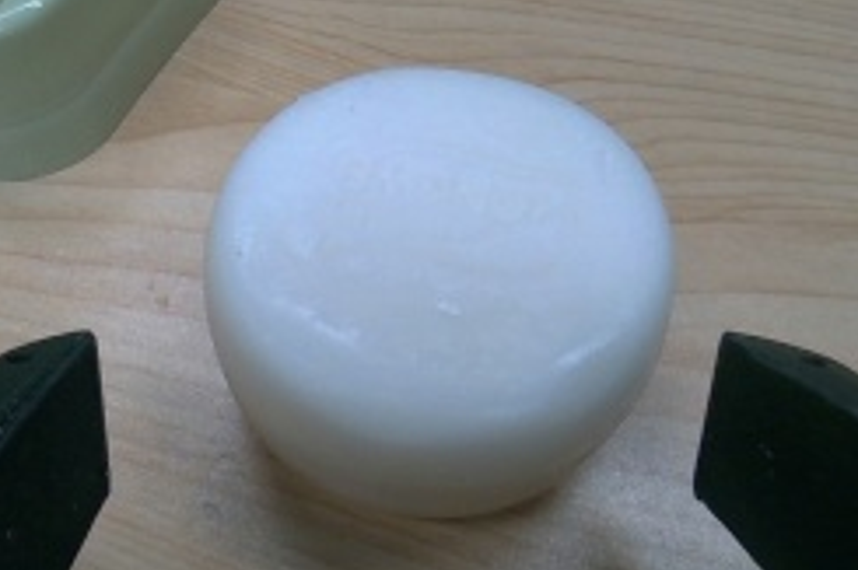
Q: Determine the physical width of the round white soap bar. Don't use digits.
A: Sixty millimetres.
Q: Estimate depth: the round white soap bar. Don't use digits.
A: Ninety-eight millimetres.
